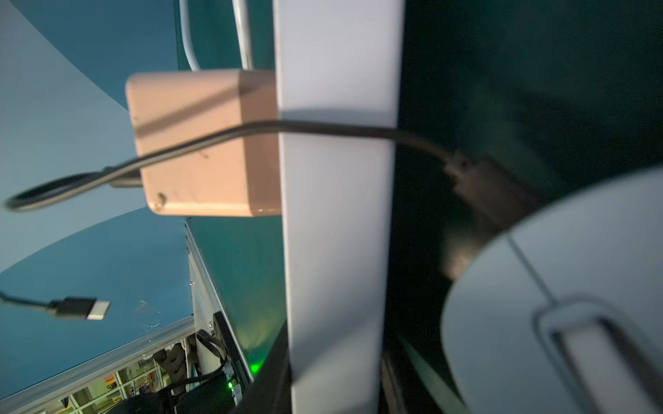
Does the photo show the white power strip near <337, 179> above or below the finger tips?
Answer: In the photo, the white power strip near <337, 179> is above the finger tips.
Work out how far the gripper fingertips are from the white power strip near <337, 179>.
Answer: Measured at the fingertips, my distance to the white power strip near <337, 179> is 6.7 cm.
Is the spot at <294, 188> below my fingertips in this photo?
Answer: No.
